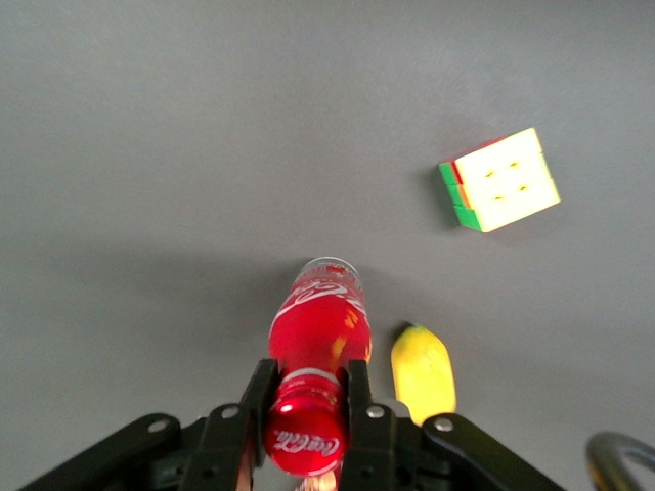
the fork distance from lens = fork not visible
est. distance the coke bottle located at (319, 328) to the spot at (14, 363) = 35.8 centimetres
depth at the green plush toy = no green plush toy in this image
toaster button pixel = not in frame
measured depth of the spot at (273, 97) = 32.3 centimetres
